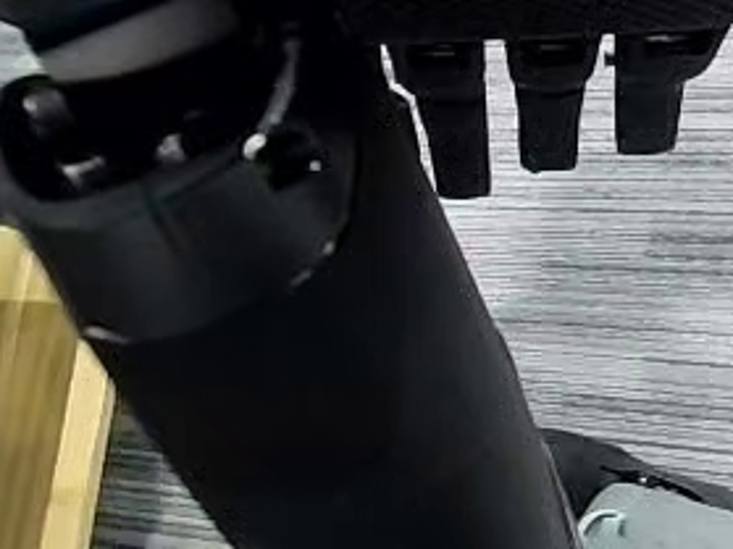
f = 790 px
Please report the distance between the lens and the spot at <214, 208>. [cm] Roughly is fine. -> 6
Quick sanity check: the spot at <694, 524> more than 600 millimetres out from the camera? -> No.
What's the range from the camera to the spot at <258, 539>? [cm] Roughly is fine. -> 8
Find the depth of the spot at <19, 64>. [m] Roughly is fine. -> 0.85
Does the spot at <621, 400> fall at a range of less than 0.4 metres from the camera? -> No.
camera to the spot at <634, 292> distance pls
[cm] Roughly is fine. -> 59
